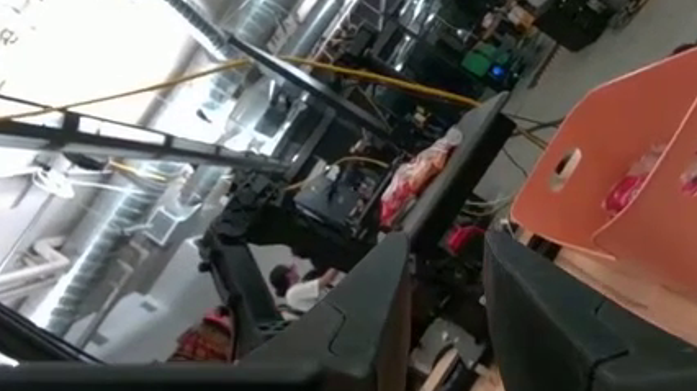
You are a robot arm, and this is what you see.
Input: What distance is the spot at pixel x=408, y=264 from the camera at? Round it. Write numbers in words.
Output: nine centimetres
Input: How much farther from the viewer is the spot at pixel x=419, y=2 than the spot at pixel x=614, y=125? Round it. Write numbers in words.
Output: four hundred thirty-eight centimetres
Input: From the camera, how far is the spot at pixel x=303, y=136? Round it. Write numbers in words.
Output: four hundred ninety centimetres
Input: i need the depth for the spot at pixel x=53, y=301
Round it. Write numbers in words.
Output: four hundred forty-six centimetres
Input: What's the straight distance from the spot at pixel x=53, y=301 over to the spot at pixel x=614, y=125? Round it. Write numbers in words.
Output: four hundred seventy-six centimetres
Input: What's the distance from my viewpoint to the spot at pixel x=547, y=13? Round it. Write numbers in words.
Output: four hundred forty-eight centimetres
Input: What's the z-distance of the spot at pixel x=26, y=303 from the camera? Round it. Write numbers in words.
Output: four hundred thirty-one centimetres
